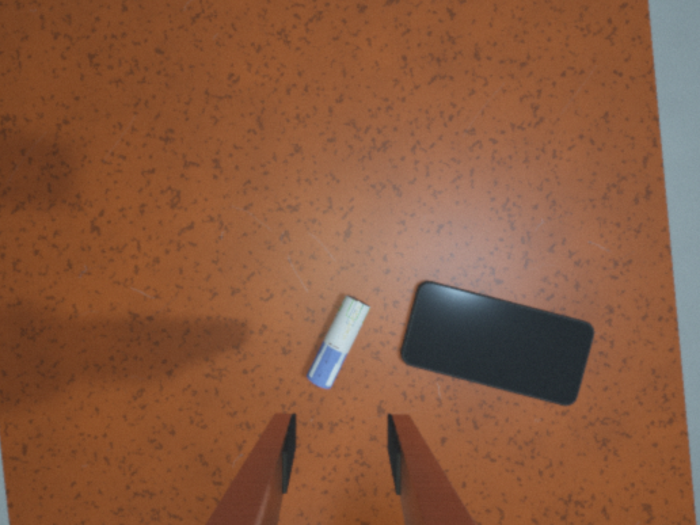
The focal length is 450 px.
### The phone at (497, 343) nearer to the lens than point (699, 285)?
Yep

### How far back from the lens is point (392, 181)? Answer in a sentence.
Measured from the camera, point (392, 181) is 35.6cm away.

### Along the viewing direction, how far away is the battery at (338, 342)? Answer in a sentence.
Along the camera's viewing axis, the battery at (338, 342) is 33.9cm out.

### What's the as-the-crow-flies distance from the phone at (497, 343) to the battery at (338, 342)? Answer in a sentence.
The real-world distance between the phone at (497, 343) and the battery at (338, 342) is approximately 12.4cm.

### Find the distance between point (574, 487) and the camera. Answer in a sentence.
The distance from the camera to point (574, 487) is 36.9cm.

### How far are point (574, 487) and point (117, 145) from each other? Answer in a sentence.
Taking depth into account, point (574, 487) and point (117, 145) are 45.3cm apart.

